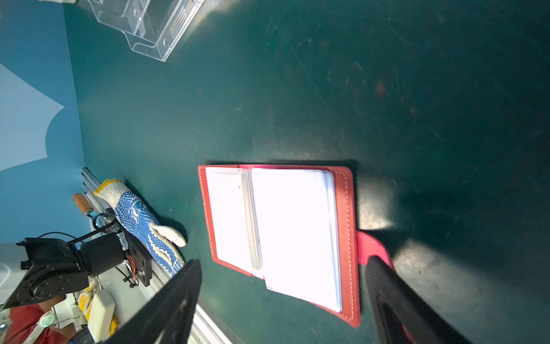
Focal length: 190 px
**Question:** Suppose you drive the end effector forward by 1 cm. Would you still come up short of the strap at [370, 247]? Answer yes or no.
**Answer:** yes

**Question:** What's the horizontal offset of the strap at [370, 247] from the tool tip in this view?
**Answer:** Roughly 0.055 m right.

